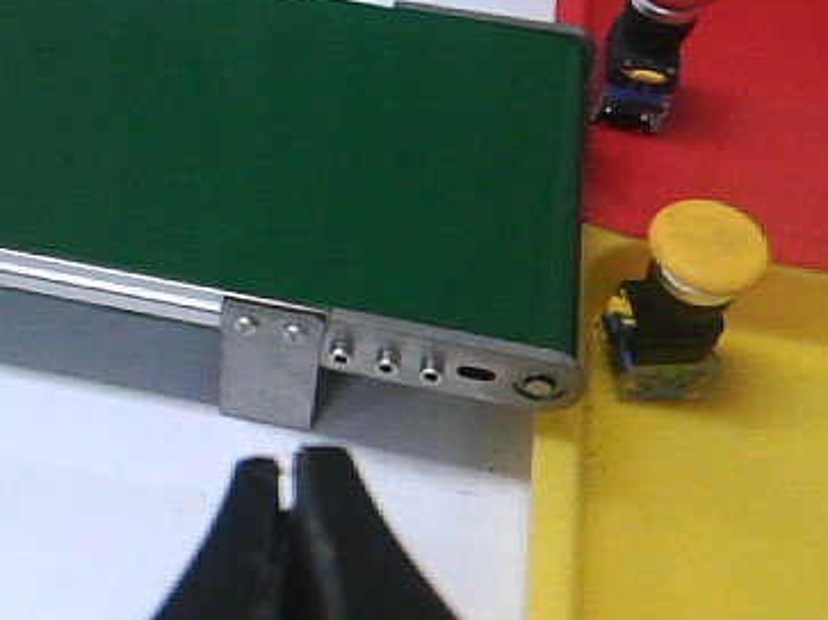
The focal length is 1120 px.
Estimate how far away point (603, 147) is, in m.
0.492
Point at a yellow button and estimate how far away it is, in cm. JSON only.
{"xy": [710, 249], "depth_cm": 35.9}
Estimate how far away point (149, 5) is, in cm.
43.3
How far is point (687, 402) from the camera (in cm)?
41.0
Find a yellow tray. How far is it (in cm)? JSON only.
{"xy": [776, 614], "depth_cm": 36.1}
